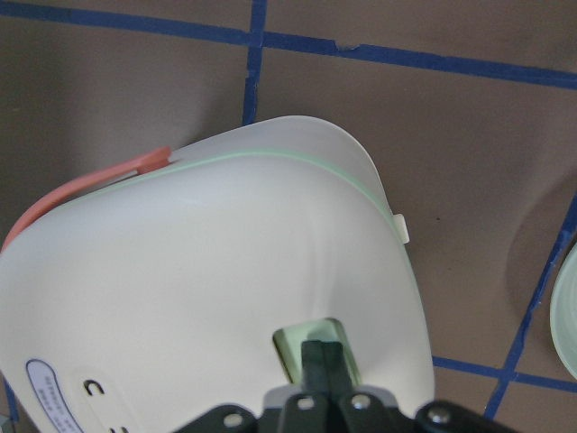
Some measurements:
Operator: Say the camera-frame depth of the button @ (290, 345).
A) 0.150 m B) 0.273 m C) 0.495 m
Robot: A) 0.150 m
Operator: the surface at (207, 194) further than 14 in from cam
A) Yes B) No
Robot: B) No
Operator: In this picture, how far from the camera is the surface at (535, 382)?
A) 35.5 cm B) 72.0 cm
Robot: A) 35.5 cm
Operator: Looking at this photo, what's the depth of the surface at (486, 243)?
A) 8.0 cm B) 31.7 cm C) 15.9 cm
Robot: B) 31.7 cm
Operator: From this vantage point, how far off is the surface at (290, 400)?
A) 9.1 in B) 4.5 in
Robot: B) 4.5 in
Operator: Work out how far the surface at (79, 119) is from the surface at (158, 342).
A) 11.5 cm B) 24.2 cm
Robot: B) 24.2 cm
